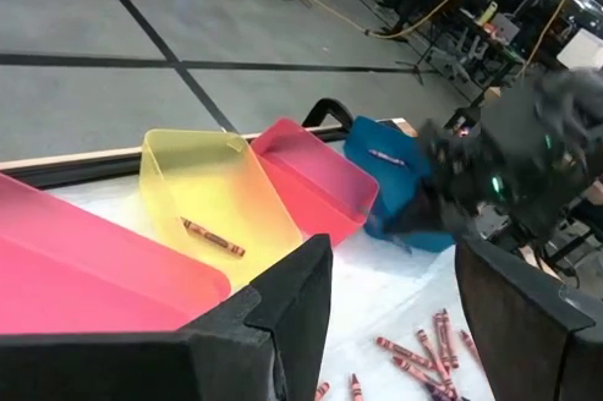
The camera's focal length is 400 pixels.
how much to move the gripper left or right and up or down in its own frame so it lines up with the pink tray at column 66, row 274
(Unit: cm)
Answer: left by 27.7 cm, then down by 14.4 cm
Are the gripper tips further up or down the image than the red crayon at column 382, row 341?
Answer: up
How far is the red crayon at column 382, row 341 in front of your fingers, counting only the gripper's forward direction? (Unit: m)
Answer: roughly 0.314 m
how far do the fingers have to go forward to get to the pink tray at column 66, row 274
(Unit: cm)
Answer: roughly 21.1 cm
